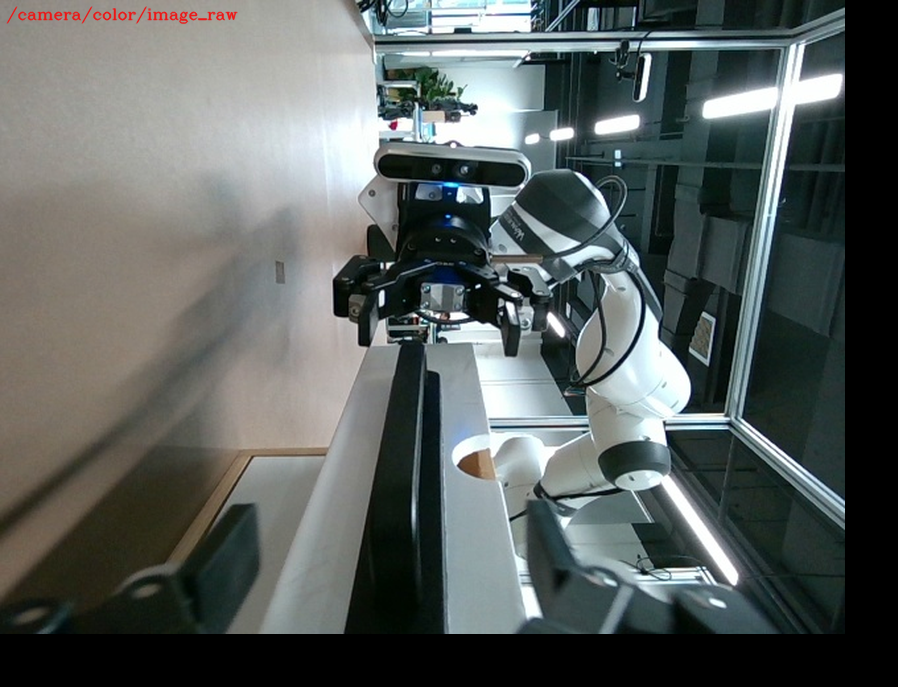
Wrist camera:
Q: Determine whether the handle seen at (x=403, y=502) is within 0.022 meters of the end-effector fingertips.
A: yes
